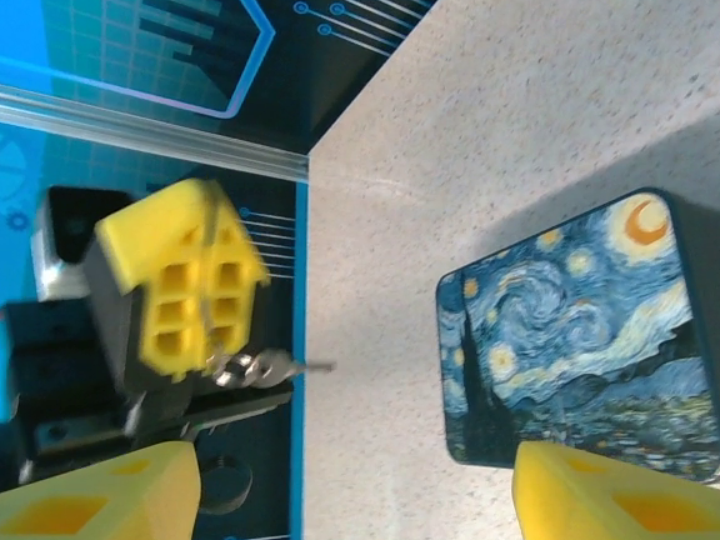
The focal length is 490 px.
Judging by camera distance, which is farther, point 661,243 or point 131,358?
point 661,243

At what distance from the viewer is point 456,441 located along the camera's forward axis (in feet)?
1.05

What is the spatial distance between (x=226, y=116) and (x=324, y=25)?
0.843ft

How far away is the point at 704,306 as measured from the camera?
0.666 ft

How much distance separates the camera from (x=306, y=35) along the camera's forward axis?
24.73 inches

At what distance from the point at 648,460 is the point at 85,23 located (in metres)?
0.72

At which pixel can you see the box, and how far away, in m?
[584, 335], 0.246 m

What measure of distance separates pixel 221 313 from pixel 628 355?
181mm

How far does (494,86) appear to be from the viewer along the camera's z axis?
44.7 centimetres

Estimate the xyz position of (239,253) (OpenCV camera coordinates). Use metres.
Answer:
(-0.042, -0.006, 0.170)

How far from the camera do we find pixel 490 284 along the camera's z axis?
1.017 ft

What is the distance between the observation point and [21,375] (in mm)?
167

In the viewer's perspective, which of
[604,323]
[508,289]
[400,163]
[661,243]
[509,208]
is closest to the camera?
[661,243]

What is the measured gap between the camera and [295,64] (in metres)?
0.68

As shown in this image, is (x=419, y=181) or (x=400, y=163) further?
(x=400, y=163)

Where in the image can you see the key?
(274, 370)

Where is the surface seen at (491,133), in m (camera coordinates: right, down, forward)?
(0.117, -0.122, 0.442)

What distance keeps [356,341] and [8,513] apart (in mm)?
562

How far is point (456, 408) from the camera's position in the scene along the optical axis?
1.063 ft
